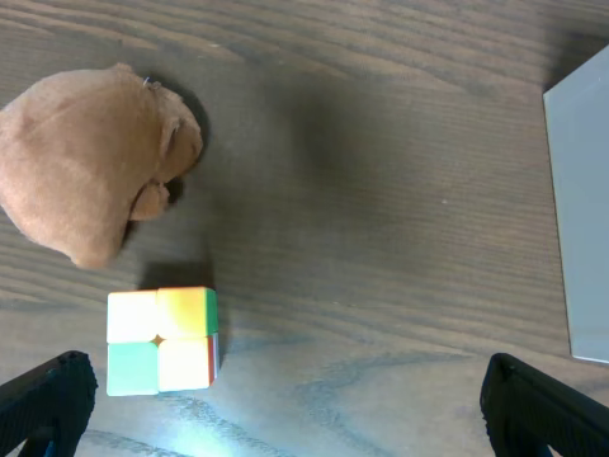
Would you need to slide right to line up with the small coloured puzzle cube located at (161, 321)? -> No
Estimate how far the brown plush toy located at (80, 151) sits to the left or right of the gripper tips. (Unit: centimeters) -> left by 9.1
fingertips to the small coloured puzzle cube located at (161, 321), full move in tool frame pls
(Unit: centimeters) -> left by 5.9, then down by 5.8, then forward by 9.1
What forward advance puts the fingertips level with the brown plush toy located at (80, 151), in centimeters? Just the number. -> 11.2
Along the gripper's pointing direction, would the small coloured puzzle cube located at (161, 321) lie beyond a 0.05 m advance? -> Yes
